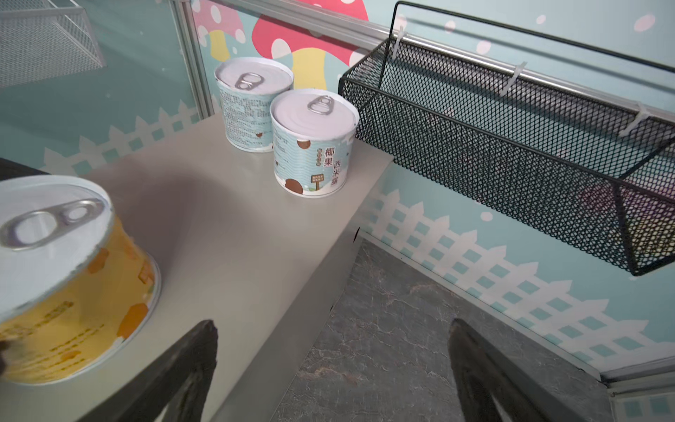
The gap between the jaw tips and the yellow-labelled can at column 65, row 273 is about 10.7 cm.
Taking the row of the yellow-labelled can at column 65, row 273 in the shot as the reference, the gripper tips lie below it.
